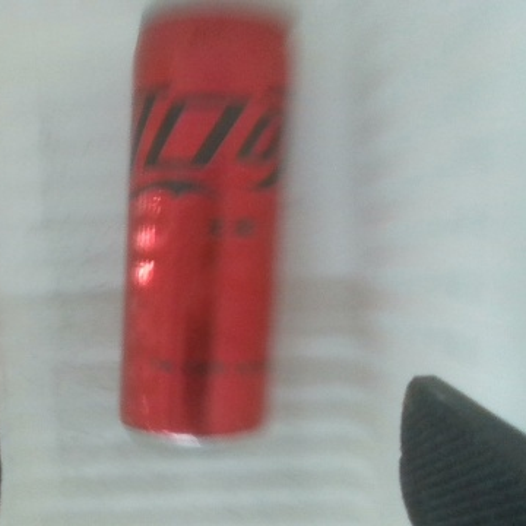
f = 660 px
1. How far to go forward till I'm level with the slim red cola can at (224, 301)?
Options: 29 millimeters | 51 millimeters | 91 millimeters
91 millimeters
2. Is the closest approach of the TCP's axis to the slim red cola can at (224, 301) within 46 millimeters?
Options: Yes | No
Yes
